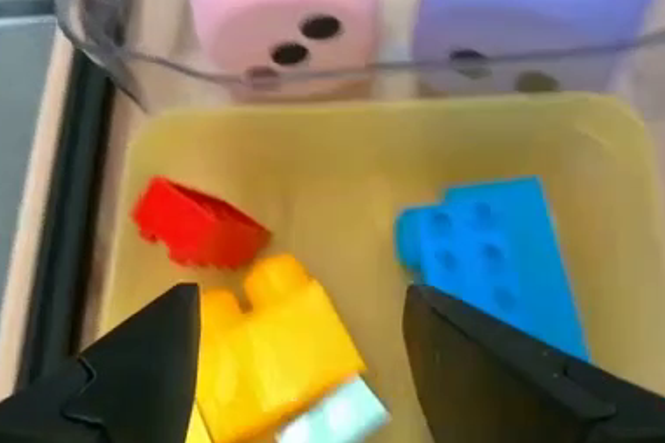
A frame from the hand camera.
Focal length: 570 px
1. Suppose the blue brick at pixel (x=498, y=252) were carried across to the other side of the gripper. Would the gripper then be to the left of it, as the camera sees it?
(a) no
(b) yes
(a) no
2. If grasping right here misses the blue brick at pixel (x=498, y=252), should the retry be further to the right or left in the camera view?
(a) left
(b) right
(b) right
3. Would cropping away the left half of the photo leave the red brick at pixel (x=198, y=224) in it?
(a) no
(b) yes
(a) no
